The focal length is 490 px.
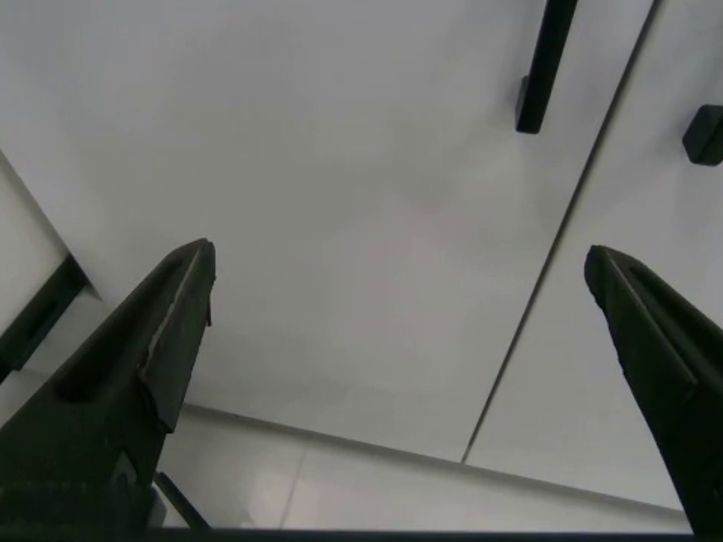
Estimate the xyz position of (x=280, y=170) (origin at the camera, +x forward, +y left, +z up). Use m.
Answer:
(0.318, 0.052, 0.065)

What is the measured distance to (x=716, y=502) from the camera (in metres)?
0.078

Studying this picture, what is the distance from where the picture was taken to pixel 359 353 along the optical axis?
1.521ft

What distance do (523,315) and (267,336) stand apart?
0.793 ft

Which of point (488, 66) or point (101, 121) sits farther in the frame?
point (101, 121)

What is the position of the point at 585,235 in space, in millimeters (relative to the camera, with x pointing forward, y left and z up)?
(307, -141, 22)

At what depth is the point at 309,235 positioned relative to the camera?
35.9 cm

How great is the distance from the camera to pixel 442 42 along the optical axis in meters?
0.237

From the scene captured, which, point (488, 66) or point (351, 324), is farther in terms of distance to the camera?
point (351, 324)

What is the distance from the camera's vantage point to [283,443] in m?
0.621

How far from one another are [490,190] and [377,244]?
92 mm

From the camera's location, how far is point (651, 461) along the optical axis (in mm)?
475

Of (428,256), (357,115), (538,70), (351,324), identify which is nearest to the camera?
(538,70)

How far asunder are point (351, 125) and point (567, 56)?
11.7 centimetres

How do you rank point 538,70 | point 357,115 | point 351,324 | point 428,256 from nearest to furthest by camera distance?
point 538,70, point 357,115, point 428,256, point 351,324

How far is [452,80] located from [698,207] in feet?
0.520

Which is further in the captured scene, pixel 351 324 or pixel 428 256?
pixel 351 324

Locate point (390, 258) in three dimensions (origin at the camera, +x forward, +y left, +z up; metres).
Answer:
(0.359, -0.021, 0.010)

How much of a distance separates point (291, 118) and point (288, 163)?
3.4 centimetres

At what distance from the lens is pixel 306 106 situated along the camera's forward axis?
0.279 meters

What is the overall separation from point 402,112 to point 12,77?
0.804 feet

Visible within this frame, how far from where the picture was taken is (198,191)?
0.349m

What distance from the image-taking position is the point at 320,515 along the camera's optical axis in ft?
1.881
